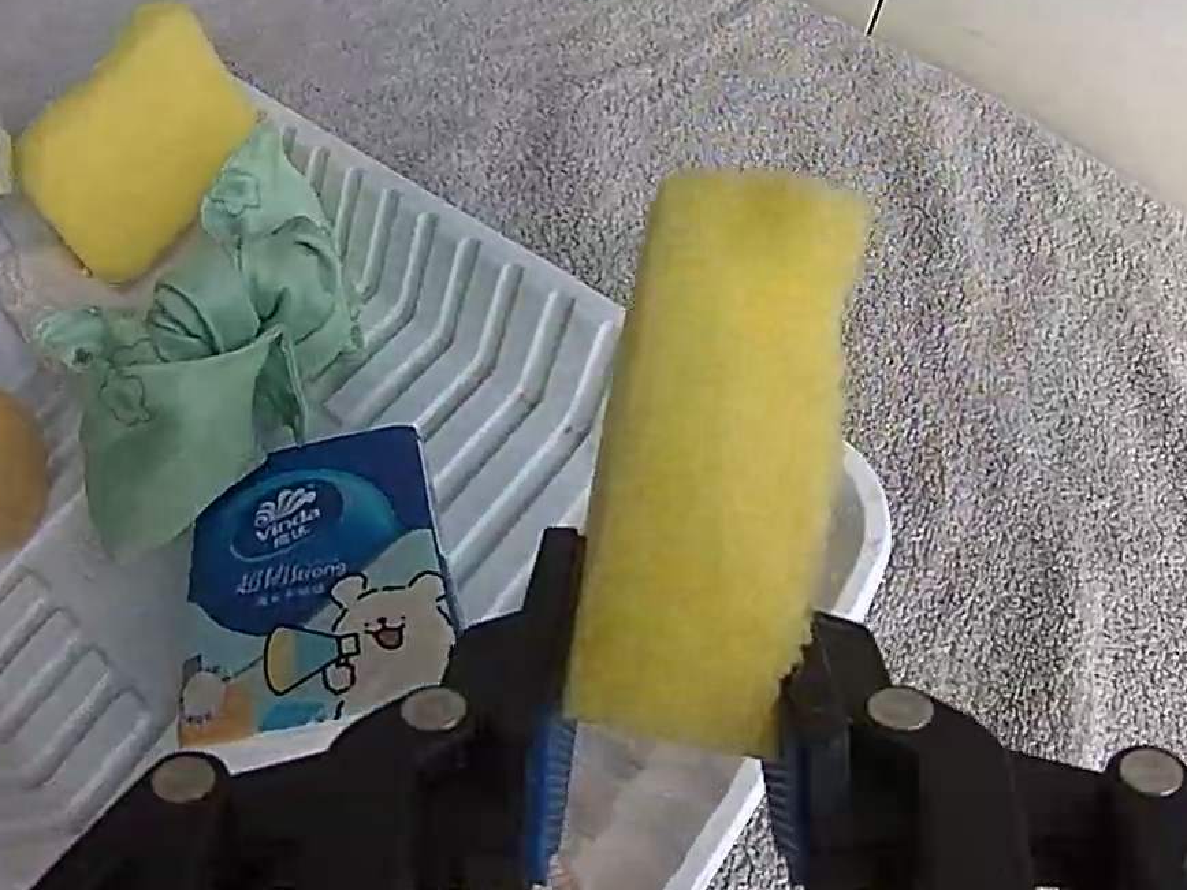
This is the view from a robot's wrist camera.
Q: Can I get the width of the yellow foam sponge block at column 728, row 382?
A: 2.5 cm
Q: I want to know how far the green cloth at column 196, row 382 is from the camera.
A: 13.4 cm
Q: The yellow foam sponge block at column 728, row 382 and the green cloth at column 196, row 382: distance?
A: 10.1 cm
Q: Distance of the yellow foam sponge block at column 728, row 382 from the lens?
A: 8.8 cm
